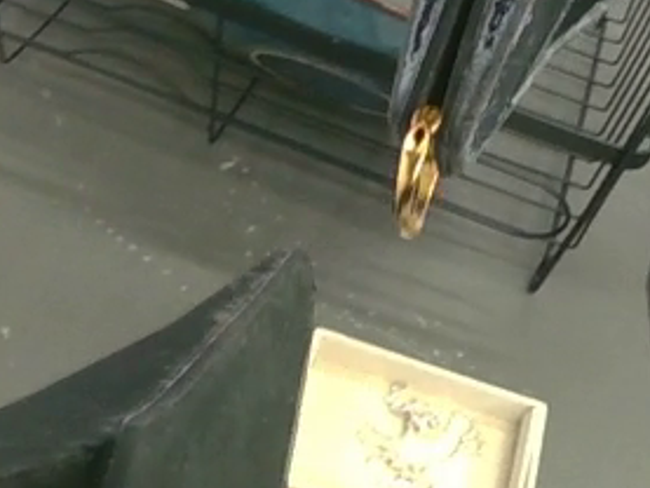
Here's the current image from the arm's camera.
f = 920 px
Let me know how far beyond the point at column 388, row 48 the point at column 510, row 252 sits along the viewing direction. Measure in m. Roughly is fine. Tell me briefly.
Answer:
by 0.14 m
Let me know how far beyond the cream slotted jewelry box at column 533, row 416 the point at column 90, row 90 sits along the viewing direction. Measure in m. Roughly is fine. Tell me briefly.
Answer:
by 0.11 m
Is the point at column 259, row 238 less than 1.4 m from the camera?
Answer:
yes
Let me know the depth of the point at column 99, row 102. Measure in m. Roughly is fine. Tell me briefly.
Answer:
Roughly 0.60 m.
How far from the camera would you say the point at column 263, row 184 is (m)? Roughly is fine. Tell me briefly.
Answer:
I'd say 0.59 m.
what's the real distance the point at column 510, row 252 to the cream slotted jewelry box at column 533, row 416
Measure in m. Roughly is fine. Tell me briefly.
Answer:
Straight line: 0.13 m.
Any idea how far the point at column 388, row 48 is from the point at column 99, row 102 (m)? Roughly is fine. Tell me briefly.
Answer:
I'd say 0.23 m.
